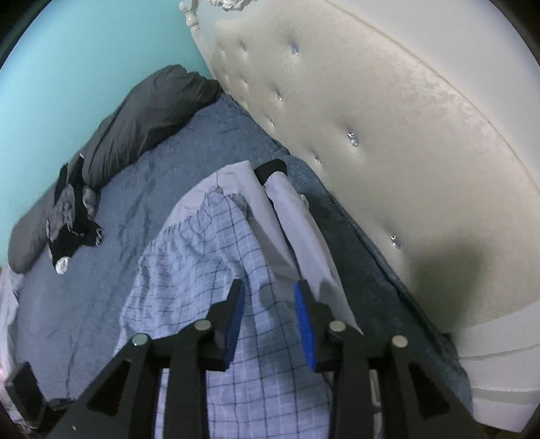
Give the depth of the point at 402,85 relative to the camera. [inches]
Its depth is about 4.4 in.
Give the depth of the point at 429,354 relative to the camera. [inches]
Its depth is about 6.4 in.
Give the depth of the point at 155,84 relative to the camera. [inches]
Its depth is about 25.1 in.
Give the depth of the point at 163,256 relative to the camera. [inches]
Its depth is about 8.4 in.
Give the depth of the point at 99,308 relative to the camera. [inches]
Its depth is about 15.6 in.
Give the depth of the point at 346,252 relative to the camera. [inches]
Its depth is about 11.4 in.
